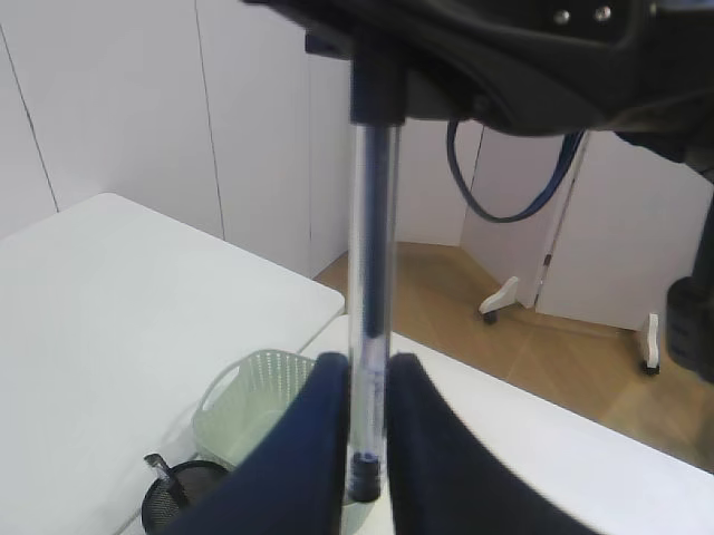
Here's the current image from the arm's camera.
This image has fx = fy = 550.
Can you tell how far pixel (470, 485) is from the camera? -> 7 cm
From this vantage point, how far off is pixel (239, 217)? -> 154 cm
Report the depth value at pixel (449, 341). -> 189 cm
